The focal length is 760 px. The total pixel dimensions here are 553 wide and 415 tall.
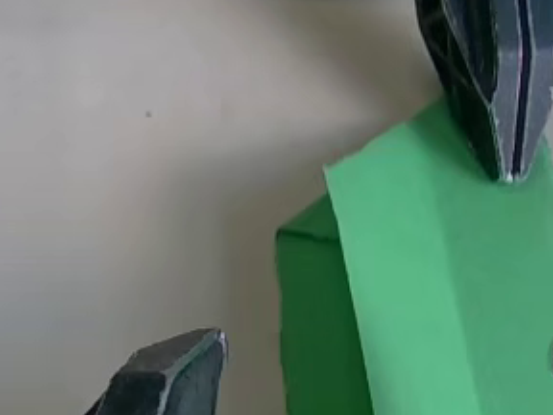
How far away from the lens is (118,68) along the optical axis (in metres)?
0.18

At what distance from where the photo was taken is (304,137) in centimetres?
17.7

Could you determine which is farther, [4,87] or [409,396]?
[4,87]

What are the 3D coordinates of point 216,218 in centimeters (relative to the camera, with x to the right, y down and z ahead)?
(-1.2, 0.3, 16.0)

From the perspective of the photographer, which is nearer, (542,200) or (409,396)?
(409,396)

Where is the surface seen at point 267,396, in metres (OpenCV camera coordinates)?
(-0.002, 0.035, 0.137)

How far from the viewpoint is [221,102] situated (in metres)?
0.18

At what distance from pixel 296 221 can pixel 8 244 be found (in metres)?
0.06

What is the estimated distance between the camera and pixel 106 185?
0.16 m

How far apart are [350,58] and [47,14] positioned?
0.07m

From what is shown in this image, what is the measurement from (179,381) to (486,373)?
82 mm

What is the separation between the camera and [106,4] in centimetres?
19.1

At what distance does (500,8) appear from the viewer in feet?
0.53

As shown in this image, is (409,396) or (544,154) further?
(544,154)

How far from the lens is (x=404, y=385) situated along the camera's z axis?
13.4cm

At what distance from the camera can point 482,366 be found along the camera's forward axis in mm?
143

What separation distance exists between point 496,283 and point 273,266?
47 mm

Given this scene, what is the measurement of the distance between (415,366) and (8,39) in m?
0.12

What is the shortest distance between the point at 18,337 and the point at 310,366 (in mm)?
53

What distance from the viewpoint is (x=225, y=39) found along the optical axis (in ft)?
0.62

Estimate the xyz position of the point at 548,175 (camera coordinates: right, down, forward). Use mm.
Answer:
(64, -7, 174)
